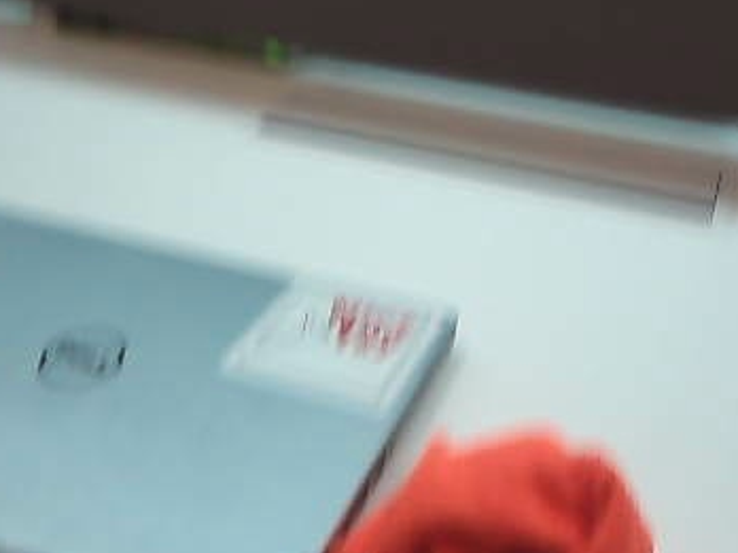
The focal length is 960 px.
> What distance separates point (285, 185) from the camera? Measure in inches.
roughly 27.9 inches
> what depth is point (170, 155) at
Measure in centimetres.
roughly 74.6 centimetres
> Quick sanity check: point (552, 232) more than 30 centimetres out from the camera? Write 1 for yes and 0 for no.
1
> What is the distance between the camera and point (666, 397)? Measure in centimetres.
roughly 50.6 centimetres
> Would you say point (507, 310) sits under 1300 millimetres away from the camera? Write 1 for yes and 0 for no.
1
